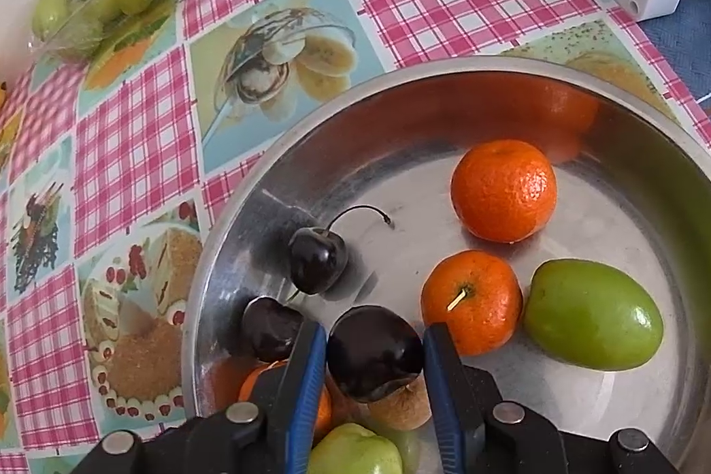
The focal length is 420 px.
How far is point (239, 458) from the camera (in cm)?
6.9
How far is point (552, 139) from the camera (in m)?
0.165
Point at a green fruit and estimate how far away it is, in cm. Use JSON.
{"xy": [586, 310], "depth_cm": 12.1}
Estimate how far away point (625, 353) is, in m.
0.117
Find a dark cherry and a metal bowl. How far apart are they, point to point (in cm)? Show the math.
Dark cherry: pixel (374, 351), depth ~ 11.6 cm
Metal bowl: pixel (646, 203), depth ~ 14.6 cm
Difference in the image plane ~ 12.2 cm
Depth difference = 14.6 - 11.6 = 3.0 cm
Distance = sqrt(difference in the image plane**2 + depth difference**2) = sqrt(12.2**2 + 3.0**2) = 12.6 cm
